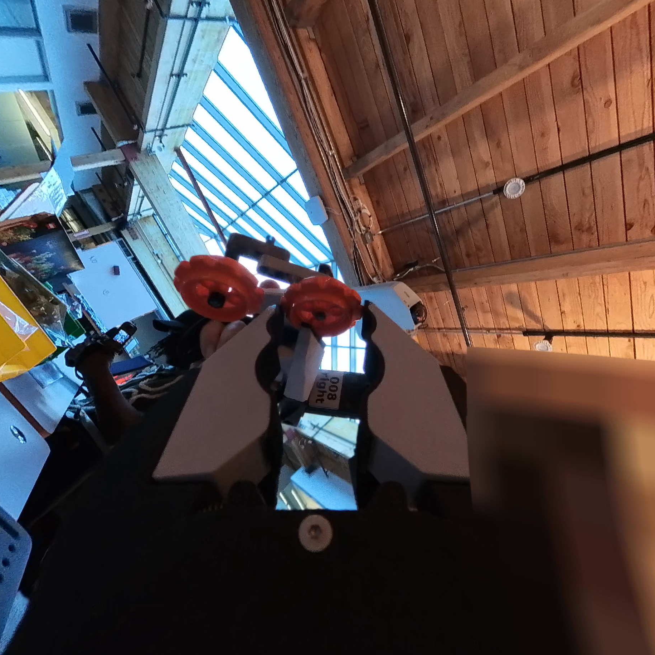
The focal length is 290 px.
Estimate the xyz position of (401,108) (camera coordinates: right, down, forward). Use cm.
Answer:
(49.2, -145.2, 196.4)

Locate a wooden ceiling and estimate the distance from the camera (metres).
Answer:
(501, 137), 2.051 metres

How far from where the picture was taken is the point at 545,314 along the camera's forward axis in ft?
7.83

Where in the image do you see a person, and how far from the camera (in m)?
(103, 360), 0.929 m

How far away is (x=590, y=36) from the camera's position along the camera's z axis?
4.829 feet

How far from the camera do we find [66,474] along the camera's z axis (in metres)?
0.80

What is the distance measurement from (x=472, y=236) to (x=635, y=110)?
3.505ft

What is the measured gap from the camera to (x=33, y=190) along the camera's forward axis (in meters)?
0.97

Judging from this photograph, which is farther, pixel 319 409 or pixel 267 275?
pixel 319 409

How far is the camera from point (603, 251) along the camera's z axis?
73.74 inches

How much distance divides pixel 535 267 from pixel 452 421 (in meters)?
2.52

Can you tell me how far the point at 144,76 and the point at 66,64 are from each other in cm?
136.1

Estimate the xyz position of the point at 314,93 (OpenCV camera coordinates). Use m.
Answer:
(-0.117, -2.048, 2.585)

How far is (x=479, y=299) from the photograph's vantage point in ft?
8.93

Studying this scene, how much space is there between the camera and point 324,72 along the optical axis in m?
2.66

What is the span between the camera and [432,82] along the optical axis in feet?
7.12

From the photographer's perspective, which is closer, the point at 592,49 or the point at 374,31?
the point at 592,49

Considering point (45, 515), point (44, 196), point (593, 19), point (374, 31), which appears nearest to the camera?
point (45, 515)

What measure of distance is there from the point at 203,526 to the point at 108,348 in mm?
1111
